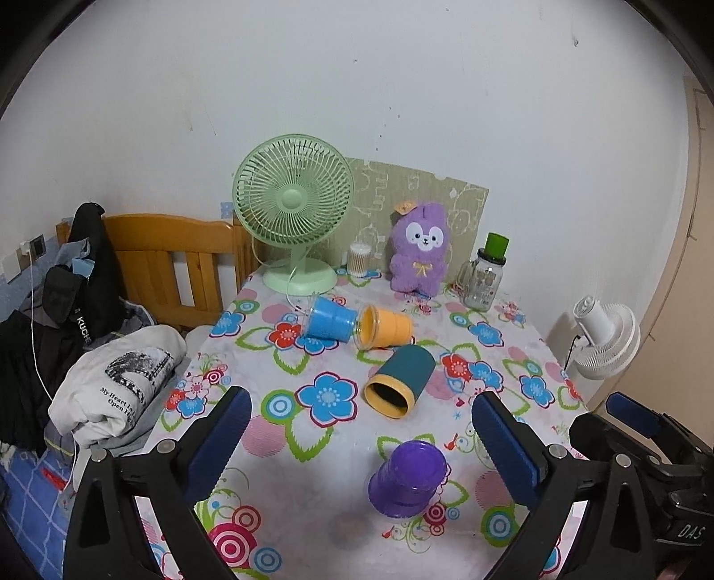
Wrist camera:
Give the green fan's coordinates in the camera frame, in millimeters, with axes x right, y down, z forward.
[-109, -207, 412]
